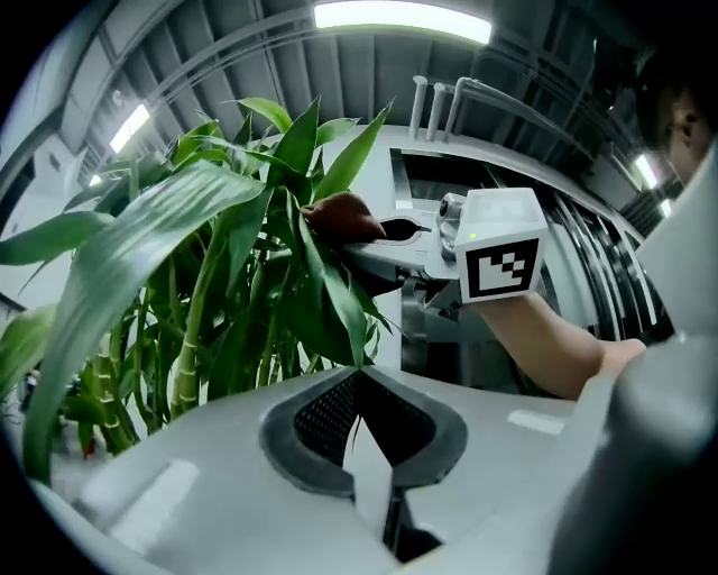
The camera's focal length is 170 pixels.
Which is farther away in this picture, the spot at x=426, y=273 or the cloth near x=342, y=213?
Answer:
cloth near x=342, y=213
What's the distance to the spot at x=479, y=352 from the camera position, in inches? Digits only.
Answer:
22.1
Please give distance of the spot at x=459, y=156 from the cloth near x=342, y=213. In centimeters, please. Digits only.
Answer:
134.4
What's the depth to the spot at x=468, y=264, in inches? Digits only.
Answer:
4.2
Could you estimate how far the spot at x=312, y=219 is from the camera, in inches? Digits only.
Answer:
6.0
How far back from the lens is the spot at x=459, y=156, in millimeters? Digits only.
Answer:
919
